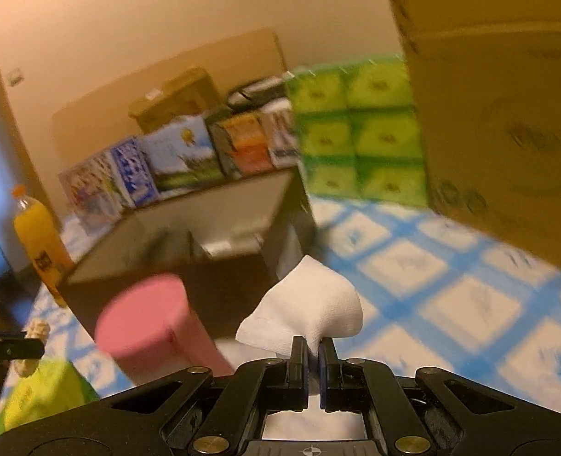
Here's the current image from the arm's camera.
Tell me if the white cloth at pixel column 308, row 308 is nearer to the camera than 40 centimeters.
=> Yep.
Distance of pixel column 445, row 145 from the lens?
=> 42.1 centimeters.
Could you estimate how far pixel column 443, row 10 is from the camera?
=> 30.3 centimeters.
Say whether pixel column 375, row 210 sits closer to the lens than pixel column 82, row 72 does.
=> Yep.
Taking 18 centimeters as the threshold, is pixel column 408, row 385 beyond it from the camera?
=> Nope.
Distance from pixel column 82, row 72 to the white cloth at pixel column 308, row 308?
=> 195.6 centimeters.
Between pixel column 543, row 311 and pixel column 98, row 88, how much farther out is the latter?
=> 127.6 centimeters.
